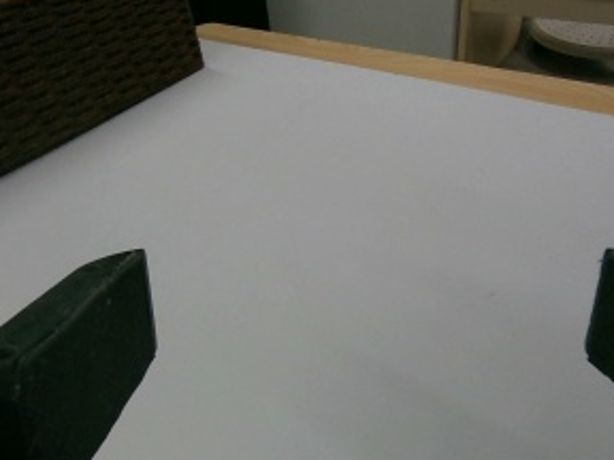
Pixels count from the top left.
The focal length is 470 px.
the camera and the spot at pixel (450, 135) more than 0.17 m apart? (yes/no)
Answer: yes
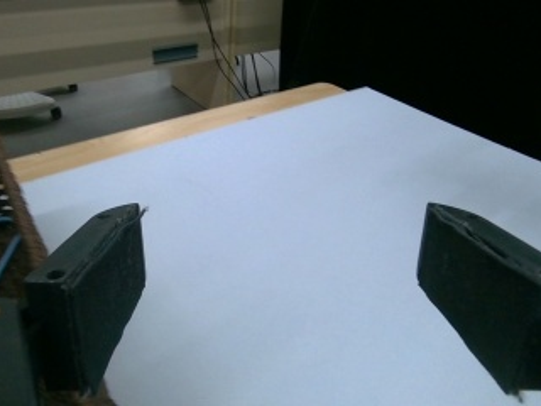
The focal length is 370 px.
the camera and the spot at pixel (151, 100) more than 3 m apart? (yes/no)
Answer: no
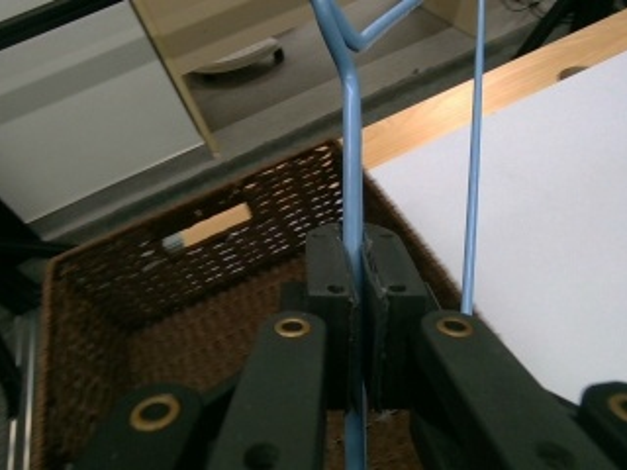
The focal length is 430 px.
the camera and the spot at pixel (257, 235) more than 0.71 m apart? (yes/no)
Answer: no
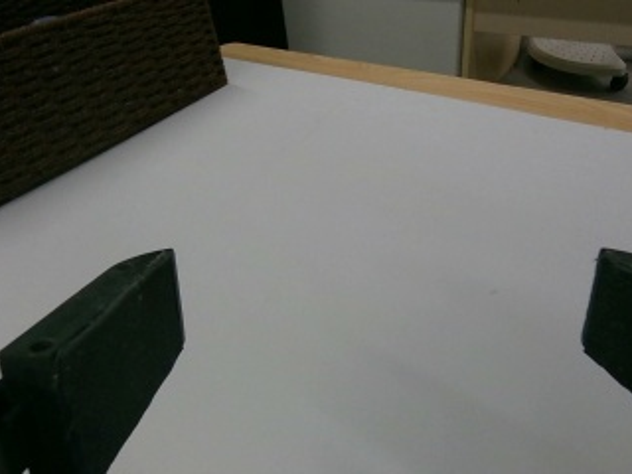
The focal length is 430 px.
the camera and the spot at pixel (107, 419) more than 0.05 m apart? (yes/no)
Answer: yes
